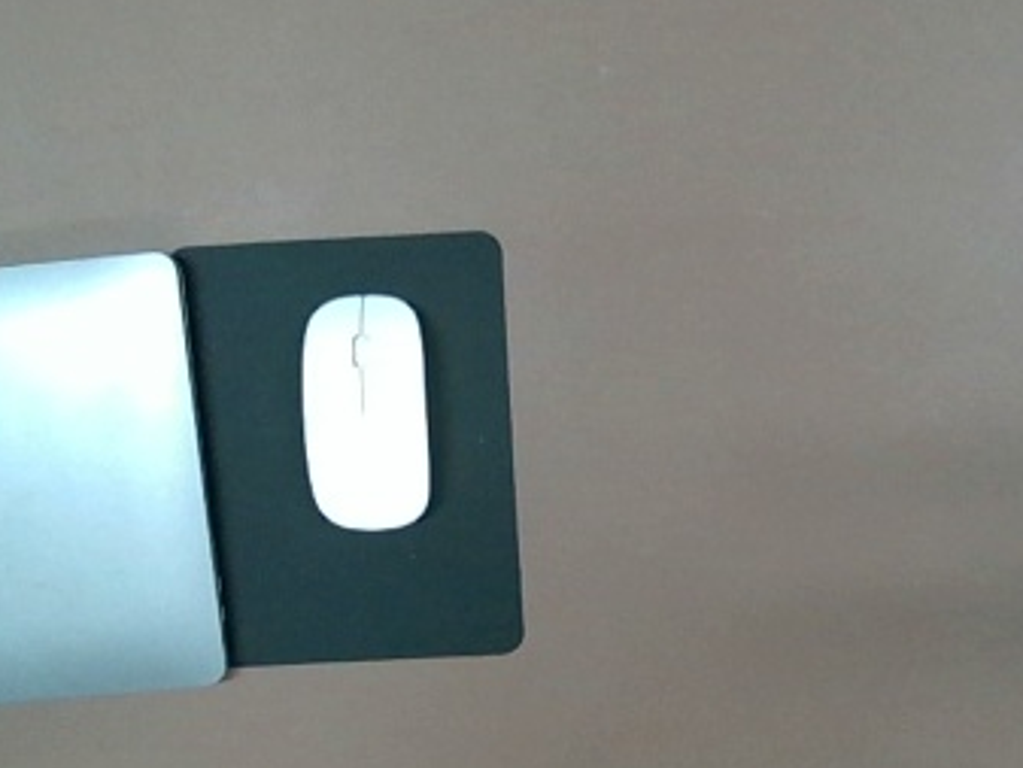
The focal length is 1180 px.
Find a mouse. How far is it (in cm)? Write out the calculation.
Pixel: (371, 414)
Opposite edges: (359, 295), (370, 529)
Size in pixels = √((370 - 359)² + (529 - 295)²) = 234 px
True size ≈ 11.3 cm
Distance from the camera = focal length × true size / size in pixels = 1180 × 11.3 / 234 = 57.0 cm
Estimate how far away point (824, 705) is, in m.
0.60
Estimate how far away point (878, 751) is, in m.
0.60
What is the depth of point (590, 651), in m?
0.59
